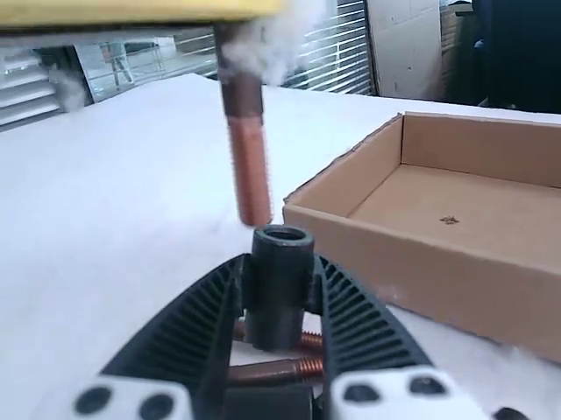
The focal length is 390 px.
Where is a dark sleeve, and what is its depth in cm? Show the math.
Position in the image: (280, 297)
Edge pixels: (270, 351), (282, 225)
Span in the image = √((282 - 270)² + (351 - 225)²) = 127 px
Physical span ≈ 3.9 cm
Depth = focal length × physical span / span in the image = 390 × 3.9 / 127 = 12.0 cm
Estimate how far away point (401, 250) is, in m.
0.169
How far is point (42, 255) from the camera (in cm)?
26.8
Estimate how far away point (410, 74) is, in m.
1.226
